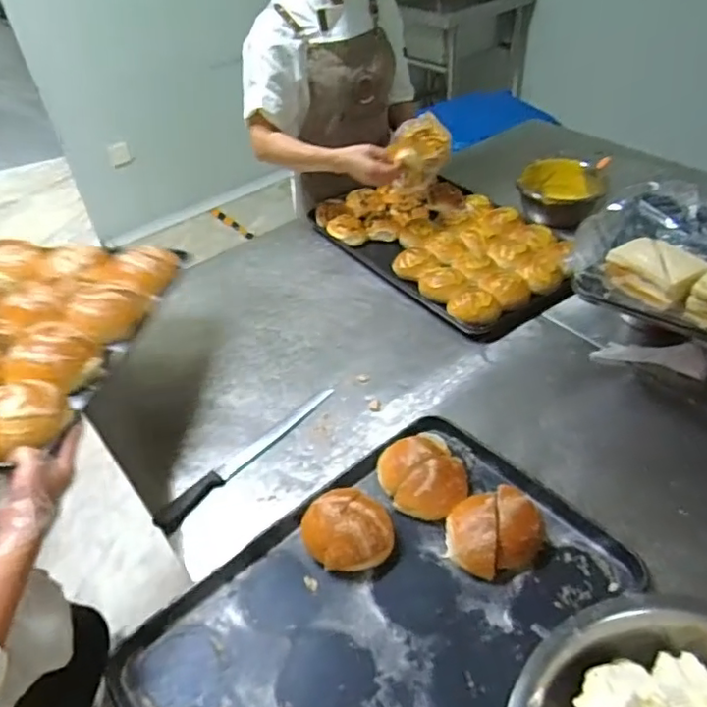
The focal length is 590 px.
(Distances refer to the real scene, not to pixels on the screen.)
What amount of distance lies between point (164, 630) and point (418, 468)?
1.315 feet

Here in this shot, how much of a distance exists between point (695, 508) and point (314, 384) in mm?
642

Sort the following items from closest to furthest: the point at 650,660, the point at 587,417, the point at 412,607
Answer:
the point at 650,660 → the point at 412,607 → the point at 587,417

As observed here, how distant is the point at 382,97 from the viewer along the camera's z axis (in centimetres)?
146.7

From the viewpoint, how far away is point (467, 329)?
3.731ft

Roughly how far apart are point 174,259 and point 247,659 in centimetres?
70.7

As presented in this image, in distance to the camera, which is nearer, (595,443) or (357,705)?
(357,705)

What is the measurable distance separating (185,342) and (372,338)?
0.37 m

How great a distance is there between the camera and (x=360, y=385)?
108.2 cm

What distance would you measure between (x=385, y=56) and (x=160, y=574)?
5.153 ft

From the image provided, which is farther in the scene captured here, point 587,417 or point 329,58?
point 329,58

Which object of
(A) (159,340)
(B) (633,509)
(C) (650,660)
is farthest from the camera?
(A) (159,340)

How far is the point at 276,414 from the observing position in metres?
1.05

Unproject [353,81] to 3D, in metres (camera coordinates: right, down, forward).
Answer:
(-0.001, -0.640, 1.389)

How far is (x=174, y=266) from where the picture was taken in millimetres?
1114

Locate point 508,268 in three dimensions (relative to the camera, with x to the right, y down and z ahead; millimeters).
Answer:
(335, -184, 1276)

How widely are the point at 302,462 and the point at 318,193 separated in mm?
864

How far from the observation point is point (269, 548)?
2.790ft

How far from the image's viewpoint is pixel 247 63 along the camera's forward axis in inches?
52.31

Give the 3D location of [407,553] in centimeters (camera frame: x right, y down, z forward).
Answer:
(7.6, 28.2, 83.3)

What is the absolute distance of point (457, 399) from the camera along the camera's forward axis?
3.412ft

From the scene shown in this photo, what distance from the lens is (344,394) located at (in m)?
1.06

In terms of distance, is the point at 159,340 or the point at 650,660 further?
the point at 159,340
